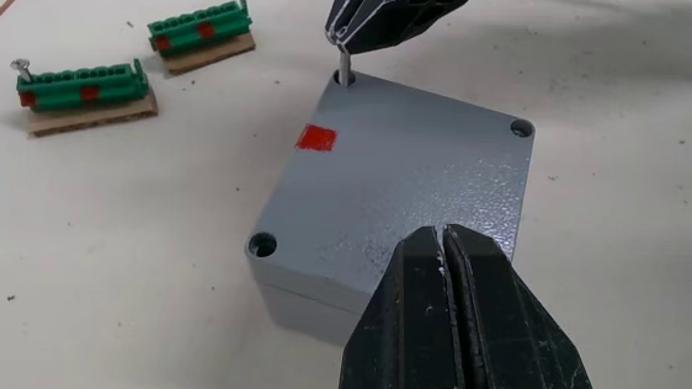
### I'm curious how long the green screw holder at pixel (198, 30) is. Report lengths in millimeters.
The longest side of the green screw holder at pixel (198, 30) is approximately 48 mm.

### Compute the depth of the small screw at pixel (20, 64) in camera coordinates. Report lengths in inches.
The range from the camera to the small screw at pixel (20, 64) is 8.6 in.

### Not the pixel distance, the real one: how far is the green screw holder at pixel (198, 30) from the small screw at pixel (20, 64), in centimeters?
The Euclidean distance from the green screw holder at pixel (198, 30) to the small screw at pixel (20, 64) measures 8.2 cm.

